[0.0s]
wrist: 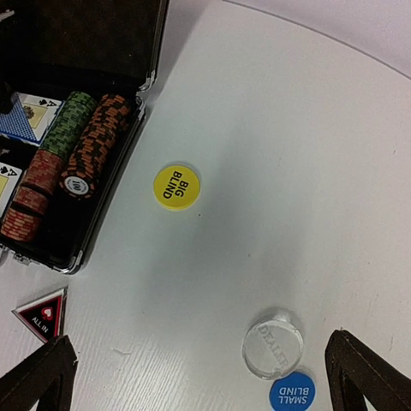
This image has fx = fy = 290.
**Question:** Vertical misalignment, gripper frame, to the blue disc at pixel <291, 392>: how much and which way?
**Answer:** It's 19.3 cm down.

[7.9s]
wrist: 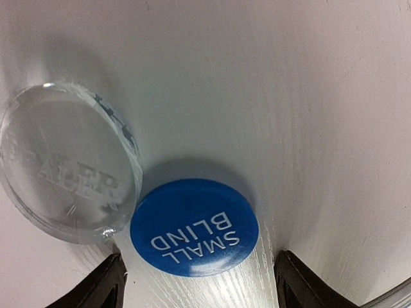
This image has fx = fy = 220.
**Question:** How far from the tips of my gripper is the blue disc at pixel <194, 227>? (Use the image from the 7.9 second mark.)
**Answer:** I'd put it at 3.1 cm.

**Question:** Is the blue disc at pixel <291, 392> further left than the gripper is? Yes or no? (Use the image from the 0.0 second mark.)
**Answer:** no

